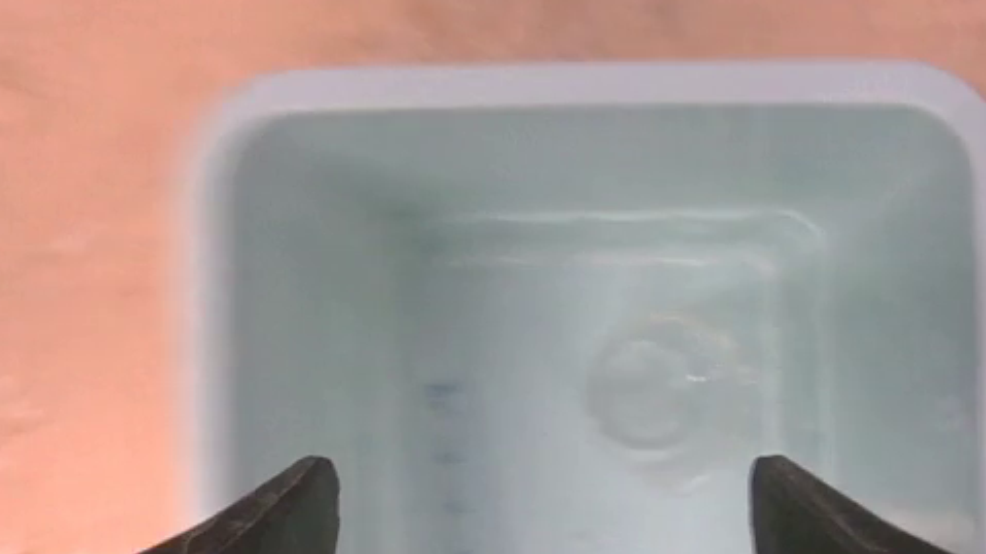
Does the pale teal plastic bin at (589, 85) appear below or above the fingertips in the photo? The pale teal plastic bin at (589, 85) appears above the fingertips in the photo.
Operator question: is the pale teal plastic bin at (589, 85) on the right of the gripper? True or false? true
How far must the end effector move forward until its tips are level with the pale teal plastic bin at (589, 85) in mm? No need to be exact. Something like 122 millimeters.
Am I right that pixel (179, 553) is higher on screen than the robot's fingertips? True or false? False.
